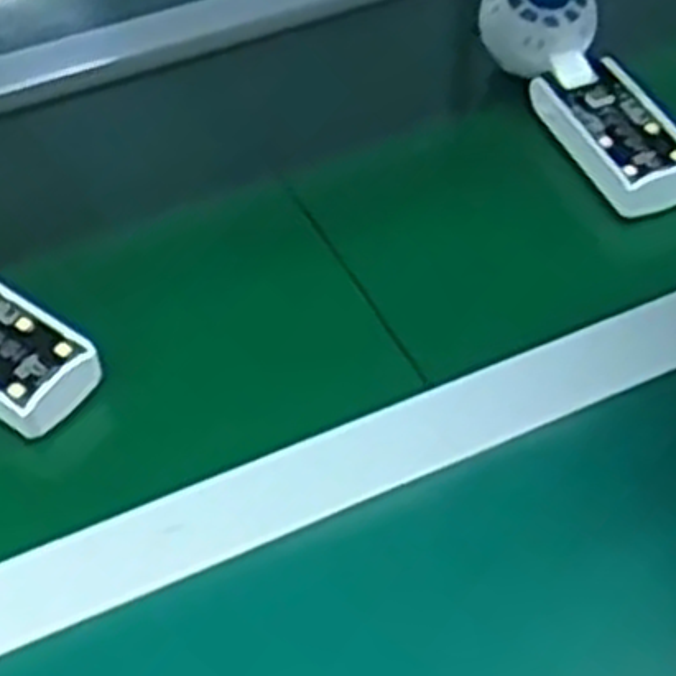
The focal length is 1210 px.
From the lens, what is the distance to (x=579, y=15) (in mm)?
653

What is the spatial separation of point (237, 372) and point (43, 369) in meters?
0.148

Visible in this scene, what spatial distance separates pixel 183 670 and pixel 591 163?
1.104ft

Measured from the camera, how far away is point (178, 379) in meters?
0.662

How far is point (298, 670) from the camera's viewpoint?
42.6 centimetres

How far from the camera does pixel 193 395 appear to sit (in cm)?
66.0

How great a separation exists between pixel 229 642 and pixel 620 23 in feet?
2.364

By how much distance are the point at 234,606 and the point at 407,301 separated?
1.054ft

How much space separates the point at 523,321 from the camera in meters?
0.692

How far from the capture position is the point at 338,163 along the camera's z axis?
28.73 inches

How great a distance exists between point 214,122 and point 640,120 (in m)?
0.265

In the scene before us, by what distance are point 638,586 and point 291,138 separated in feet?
1.290

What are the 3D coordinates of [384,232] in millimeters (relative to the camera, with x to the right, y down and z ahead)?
(28, -63, 723)

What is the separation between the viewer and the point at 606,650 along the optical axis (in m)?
0.448

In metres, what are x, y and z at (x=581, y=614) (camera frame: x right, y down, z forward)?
(0.092, 0.105, 0.455)

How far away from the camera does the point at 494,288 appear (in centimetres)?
69.8

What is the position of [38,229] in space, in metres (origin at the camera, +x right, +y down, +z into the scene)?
(-0.185, -0.067, 0.750)

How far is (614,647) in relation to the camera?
1.480 ft
